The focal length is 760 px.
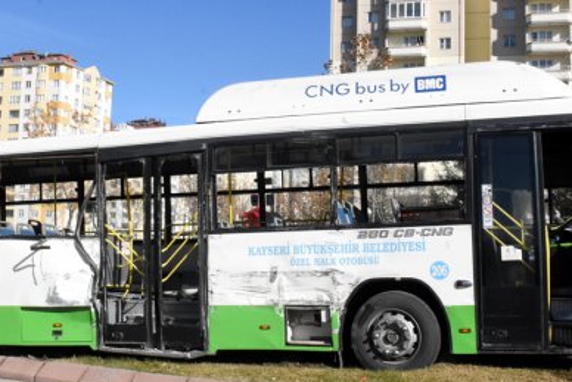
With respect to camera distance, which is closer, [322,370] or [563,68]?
[322,370]

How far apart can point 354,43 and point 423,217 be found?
21.5 m

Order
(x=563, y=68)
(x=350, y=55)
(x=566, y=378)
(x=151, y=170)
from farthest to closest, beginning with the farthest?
(x=563, y=68) > (x=350, y=55) > (x=151, y=170) > (x=566, y=378)

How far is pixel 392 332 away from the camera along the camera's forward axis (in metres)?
8.34

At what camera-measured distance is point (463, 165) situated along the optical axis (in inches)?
332

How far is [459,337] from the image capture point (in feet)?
26.9

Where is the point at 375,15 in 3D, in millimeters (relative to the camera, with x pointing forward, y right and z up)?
(80241, 9282, 18397)

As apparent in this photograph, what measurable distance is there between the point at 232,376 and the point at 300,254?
1.57 m

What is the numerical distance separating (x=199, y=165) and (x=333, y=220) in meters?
1.76

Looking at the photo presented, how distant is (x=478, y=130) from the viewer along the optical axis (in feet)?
27.7

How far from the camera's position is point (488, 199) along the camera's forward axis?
8.29 m

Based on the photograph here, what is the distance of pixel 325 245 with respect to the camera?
8585 mm

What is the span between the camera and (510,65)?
8786 mm

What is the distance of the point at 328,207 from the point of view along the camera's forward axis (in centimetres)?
874

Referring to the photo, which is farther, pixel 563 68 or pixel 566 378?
pixel 563 68

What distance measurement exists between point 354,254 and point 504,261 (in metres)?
1.56

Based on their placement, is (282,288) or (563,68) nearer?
(282,288)

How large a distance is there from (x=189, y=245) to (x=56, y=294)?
1827 mm

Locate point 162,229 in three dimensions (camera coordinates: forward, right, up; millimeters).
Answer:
(9348, -1538, -480)

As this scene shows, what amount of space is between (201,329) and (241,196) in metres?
1.66

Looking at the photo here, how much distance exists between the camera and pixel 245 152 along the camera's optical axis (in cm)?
894

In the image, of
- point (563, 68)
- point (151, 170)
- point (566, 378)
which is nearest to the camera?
point (566, 378)

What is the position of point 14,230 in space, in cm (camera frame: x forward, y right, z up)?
(988, -365, -54)
